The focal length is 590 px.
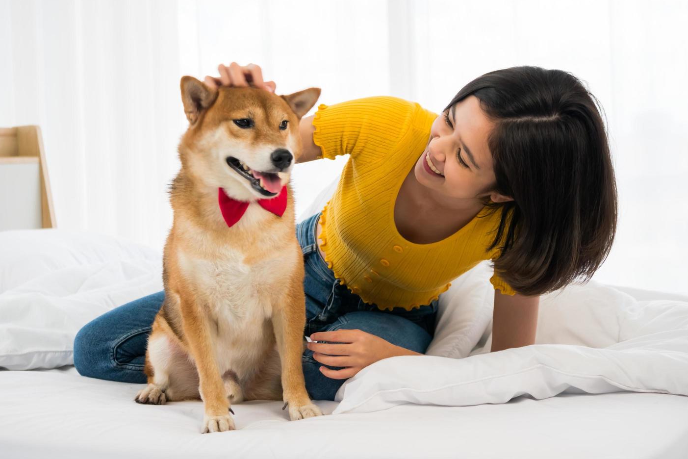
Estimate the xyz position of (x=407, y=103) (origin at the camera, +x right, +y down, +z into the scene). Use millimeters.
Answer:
(164, -325, 1527)

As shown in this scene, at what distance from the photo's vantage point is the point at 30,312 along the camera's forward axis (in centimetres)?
176

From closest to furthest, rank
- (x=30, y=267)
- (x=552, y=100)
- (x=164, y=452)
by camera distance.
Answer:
(x=164, y=452) → (x=552, y=100) → (x=30, y=267)

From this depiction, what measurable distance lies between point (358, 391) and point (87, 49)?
151 inches

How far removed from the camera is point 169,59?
13.3ft

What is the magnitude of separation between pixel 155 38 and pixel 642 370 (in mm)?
3786

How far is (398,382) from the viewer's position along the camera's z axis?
3.80 ft

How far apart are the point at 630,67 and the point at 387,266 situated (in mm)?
1996

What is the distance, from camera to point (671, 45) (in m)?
2.70

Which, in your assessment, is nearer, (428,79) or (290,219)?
(290,219)

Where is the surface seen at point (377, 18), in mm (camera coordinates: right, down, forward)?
(196, -1237, 3489)

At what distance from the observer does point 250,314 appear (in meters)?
1.25

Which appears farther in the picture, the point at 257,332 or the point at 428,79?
the point at 428,79

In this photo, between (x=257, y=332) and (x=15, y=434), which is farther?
(x=257, y=332)

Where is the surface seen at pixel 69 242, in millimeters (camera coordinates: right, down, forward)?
(-1158, 55, 2516)

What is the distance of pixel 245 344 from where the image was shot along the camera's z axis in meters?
1.31

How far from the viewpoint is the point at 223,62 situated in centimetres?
397

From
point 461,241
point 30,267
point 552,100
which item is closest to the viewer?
point 552,100

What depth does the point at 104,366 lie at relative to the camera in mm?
1547

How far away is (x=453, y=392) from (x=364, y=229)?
1.64 feet

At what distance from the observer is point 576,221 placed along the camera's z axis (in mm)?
1255

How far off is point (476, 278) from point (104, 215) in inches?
129

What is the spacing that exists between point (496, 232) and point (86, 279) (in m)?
1.52
